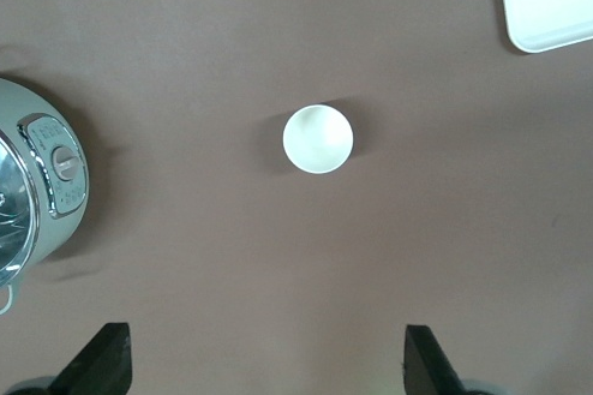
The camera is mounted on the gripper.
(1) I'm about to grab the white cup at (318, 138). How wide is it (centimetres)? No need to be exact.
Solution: ~8 centimetres
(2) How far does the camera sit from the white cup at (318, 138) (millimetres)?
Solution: ~572 millimetres
